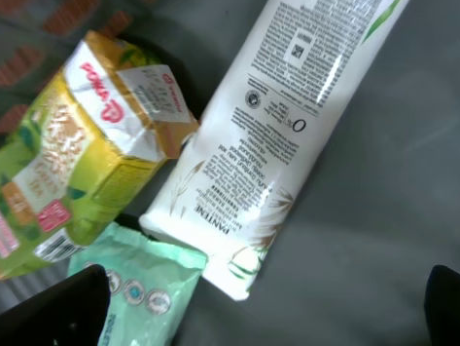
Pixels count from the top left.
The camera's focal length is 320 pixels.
What is the current distance between the fingertips and the teal packet near (154, 268)?
about 4 inches
Would lining up on the white tube near (223, 204) mean heading right?
no
